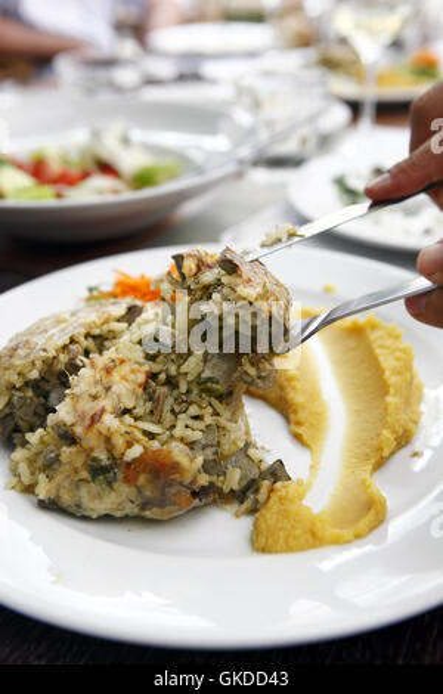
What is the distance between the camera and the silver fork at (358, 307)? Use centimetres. 56.7 cm
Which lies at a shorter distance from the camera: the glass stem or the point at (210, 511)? the point at (210, 511)
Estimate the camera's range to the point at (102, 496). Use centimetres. 52.9 cm
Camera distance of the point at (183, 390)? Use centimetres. 54.6 cm
